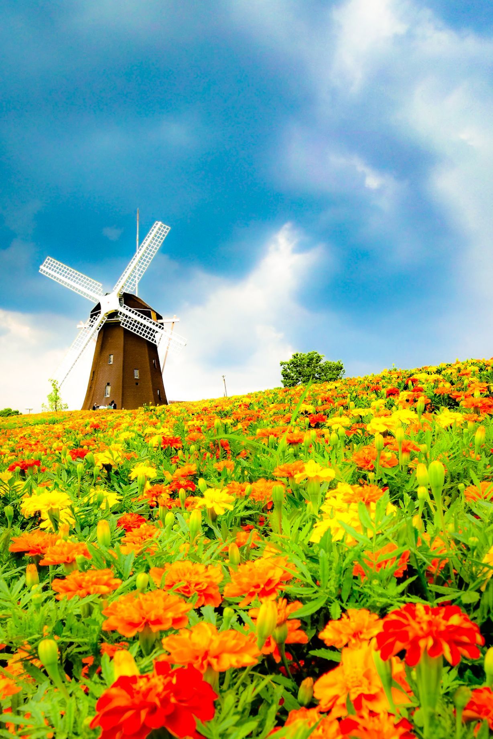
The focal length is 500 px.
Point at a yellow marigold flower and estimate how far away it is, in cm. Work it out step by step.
Location: (44, 503)
Endpoints: (21, 508), (69, 498)
Size in pixels = √((69 - 21)² + (508 - 498)²) = 49 px
True size ≈ 5.5 cm
Distance = focal length · true size / size in pixels = 500 · 5.5 / 49 = 56.1 cm
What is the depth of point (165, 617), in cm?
43.9
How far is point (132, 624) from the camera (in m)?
0.44
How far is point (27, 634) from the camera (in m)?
0.46
